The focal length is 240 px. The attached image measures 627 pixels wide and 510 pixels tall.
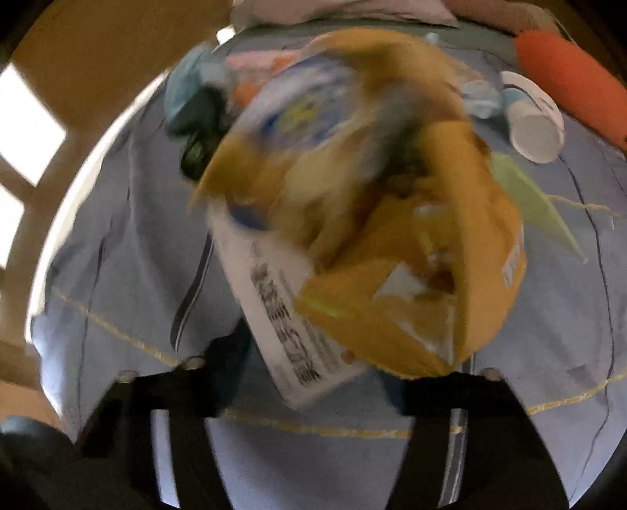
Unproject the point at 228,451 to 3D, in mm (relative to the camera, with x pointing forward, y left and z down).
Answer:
(99, 47, 113)

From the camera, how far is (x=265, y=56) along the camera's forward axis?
175mm

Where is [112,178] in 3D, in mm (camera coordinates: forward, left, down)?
(233, 269, -105)

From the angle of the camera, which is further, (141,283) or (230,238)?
(141,283)

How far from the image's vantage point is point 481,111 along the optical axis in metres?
0.148

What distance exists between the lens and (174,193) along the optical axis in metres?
0.184

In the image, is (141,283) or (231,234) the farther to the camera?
(141,283)

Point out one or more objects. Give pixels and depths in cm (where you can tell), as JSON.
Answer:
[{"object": "paper cup", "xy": [536, 125]}, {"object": "white box", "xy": [286, 314], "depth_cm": 9.1}, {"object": "yellow bag", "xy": [392, 255]}]

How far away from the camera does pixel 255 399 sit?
111 mm

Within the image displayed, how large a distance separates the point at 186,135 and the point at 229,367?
14.7cm

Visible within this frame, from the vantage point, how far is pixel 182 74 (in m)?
0.128

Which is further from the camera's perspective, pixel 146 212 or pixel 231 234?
pixel 146 212

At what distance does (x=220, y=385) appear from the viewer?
0.077 meters

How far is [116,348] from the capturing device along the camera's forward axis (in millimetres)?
138

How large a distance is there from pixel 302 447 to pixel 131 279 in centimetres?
17.4

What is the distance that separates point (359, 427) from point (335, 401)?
0.75 inches

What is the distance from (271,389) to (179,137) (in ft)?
0.567

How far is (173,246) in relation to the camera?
6.30 inches
